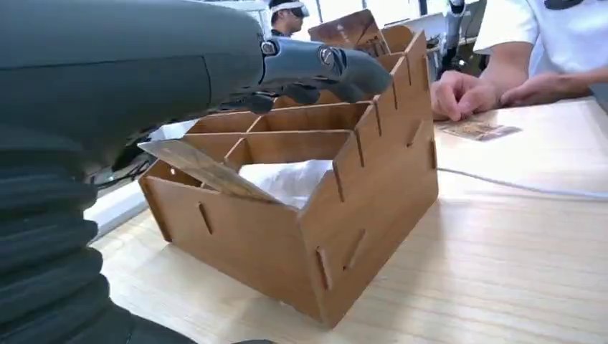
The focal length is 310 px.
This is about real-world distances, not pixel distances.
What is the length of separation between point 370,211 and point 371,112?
5.8cm

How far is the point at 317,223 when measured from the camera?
0.489 ft

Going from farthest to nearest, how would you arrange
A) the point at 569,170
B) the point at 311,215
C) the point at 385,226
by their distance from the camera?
the point at 569,170 > the point at 385,226 > the point at 311,215

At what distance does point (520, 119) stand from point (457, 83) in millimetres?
98

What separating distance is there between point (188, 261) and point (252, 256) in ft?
0.33

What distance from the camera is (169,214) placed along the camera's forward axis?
0.27 meters

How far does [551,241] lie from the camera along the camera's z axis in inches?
7.38

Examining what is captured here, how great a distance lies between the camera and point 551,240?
0.618 ft

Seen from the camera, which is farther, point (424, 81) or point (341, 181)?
point (424, 81)

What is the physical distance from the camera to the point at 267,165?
21.3cm

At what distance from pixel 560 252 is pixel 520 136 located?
21.3cm

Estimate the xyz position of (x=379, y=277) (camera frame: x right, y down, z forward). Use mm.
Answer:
(47, 64, 193)

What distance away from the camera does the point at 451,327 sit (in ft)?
0.49

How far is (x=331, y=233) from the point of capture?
0.16 metres

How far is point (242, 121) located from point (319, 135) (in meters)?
0.10

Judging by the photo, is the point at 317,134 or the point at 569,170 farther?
the point at 569,170

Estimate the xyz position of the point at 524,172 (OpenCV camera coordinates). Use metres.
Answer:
(0.197, -0.002, 0.275)

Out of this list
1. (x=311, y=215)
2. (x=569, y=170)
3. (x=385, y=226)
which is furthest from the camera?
(x=569, y=170)

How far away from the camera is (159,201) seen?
0.27m

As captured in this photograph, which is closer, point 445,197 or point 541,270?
point 541,270

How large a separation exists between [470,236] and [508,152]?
0.528 ft

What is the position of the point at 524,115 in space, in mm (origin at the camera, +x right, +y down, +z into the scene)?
(290, -78, 405)

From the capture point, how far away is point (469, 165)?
1.031 feet
